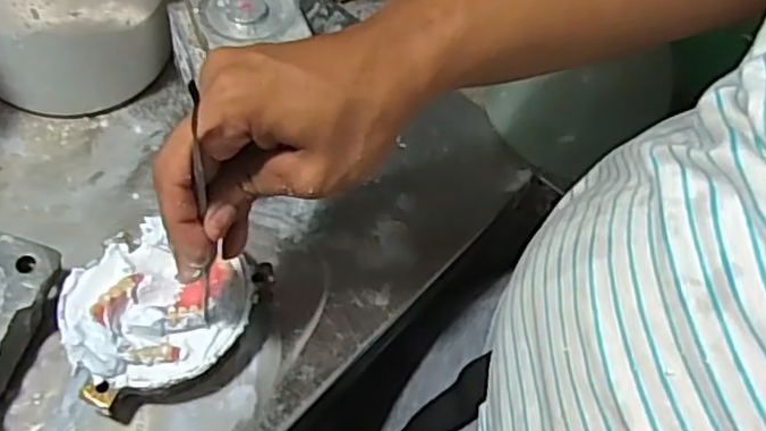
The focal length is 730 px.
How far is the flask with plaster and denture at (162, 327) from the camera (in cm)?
42.0
